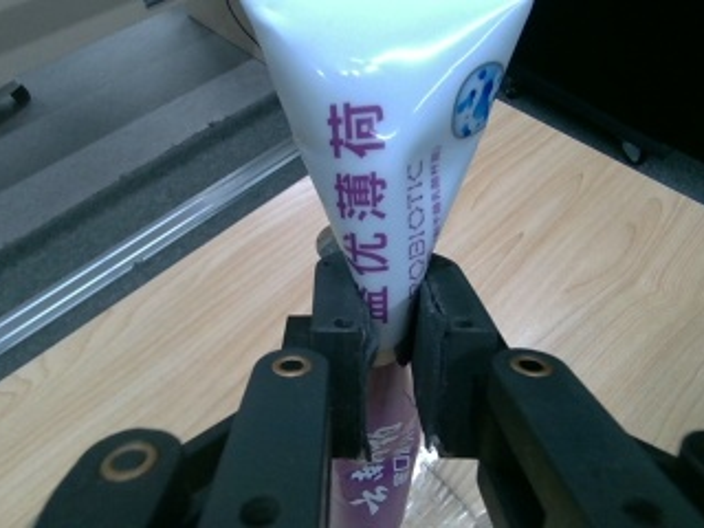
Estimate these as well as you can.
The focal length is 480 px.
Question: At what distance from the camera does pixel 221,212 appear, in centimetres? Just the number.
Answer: 124.0

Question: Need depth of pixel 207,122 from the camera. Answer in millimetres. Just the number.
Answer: 1441

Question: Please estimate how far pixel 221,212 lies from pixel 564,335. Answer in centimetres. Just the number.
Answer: 103.7

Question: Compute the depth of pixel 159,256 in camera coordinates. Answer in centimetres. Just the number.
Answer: 116.2

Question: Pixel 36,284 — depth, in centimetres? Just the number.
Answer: 112.2

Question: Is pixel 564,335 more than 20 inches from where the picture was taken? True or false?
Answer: False

